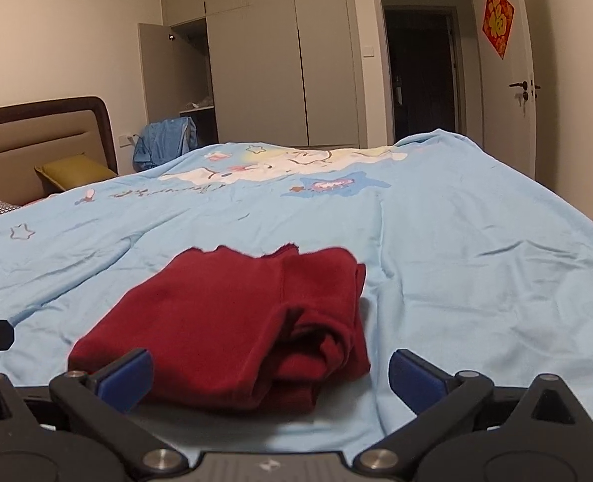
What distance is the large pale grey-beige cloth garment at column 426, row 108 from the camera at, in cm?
I can't see the large pale grey-beige cloth garment here.
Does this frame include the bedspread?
yes
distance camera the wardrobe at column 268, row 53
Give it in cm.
277 centimeters
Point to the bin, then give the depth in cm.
I can't spot any bin.
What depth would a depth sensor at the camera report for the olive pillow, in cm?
170 centimeters
